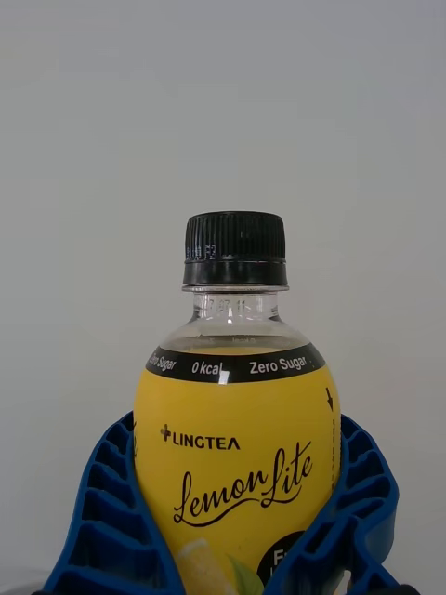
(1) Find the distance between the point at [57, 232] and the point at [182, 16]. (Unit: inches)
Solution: 6.7 in or so.
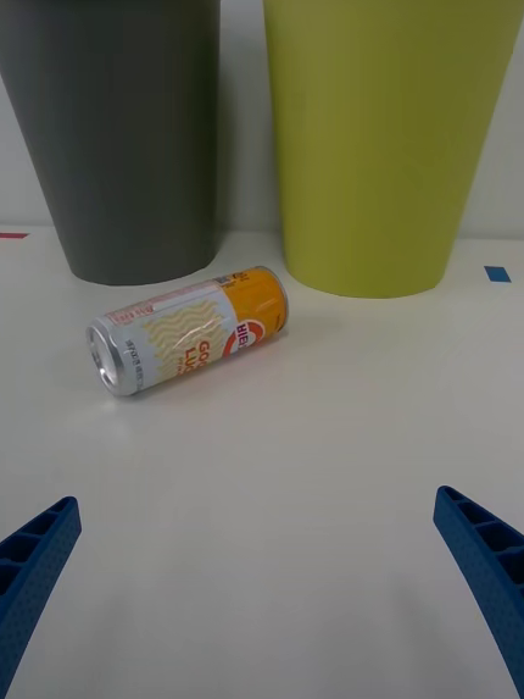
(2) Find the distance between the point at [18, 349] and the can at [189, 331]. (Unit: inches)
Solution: 6.0 in or so.
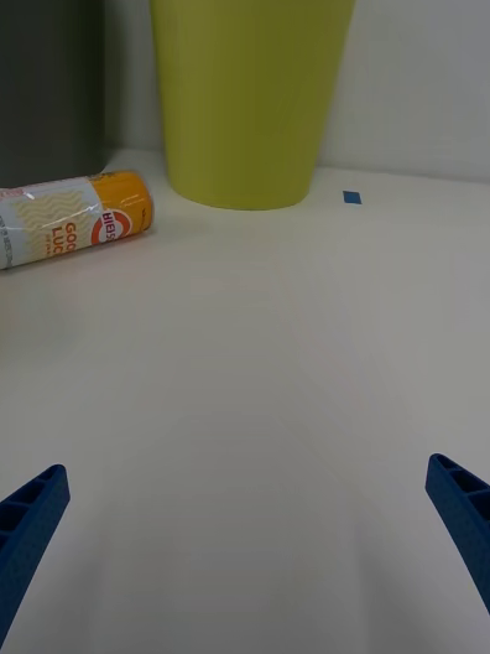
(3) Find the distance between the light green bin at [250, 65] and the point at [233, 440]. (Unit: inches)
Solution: 12.5 in or so.
